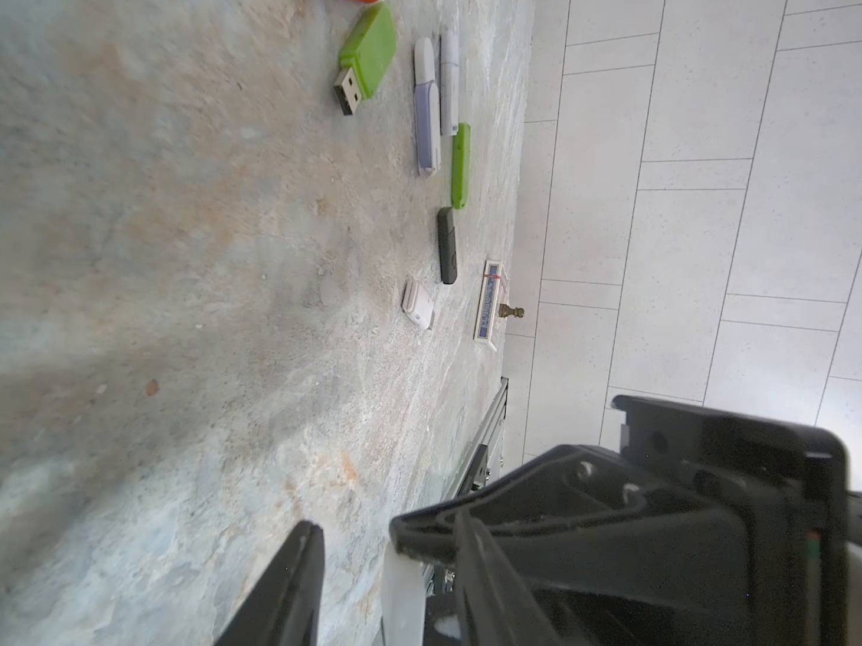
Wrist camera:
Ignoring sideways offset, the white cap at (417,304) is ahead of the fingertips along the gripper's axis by 151 millimetres.
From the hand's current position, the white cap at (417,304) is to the right.
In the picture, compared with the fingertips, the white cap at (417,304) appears higher.
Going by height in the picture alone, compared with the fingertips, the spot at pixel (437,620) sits lower.
